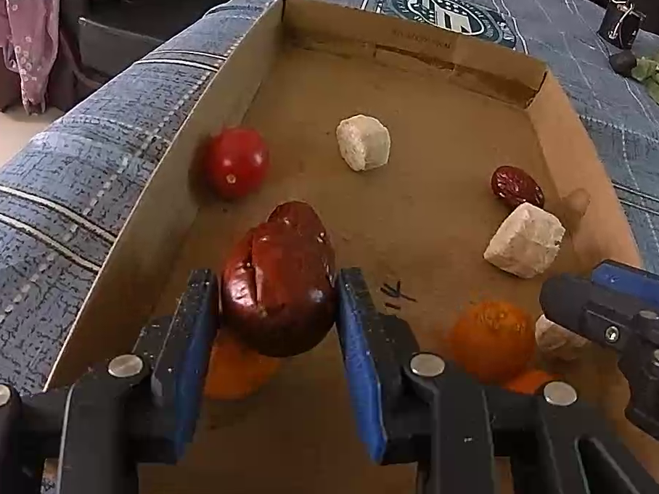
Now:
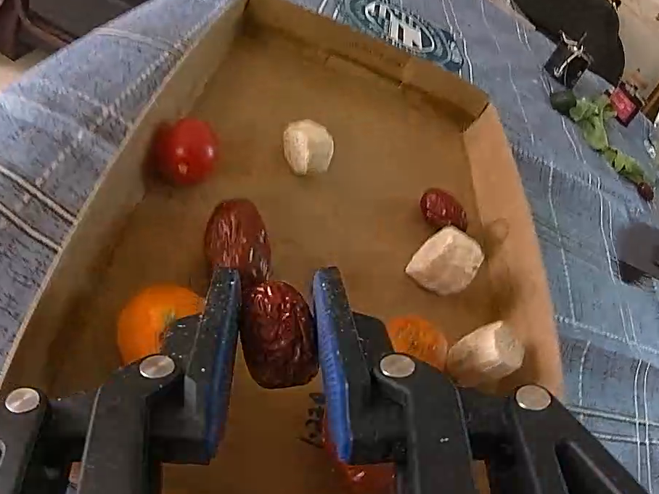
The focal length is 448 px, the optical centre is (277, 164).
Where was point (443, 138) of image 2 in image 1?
[507, 116]
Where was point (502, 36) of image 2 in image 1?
[551, 9]
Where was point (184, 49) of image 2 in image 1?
[222, 63]
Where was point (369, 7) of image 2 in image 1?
[412, 1]
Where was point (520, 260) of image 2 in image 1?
[606, 230]
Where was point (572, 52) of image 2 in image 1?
[623, 12]
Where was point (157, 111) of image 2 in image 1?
[196, 124]
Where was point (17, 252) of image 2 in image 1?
[66, 282]
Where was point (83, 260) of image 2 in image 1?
[129, 280]
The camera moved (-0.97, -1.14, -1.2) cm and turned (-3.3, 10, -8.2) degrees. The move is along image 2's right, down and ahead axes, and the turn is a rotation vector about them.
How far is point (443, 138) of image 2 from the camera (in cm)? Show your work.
Same point in image 1: (507, 116)
Lens distortion: too large to triangulate
Depth by eye ~ 31.6 cm
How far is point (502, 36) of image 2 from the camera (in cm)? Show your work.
Same point in image 1: (551, 9)
Lens distortion: too large to triangulate
Depth by eye ~ 58.6 cm
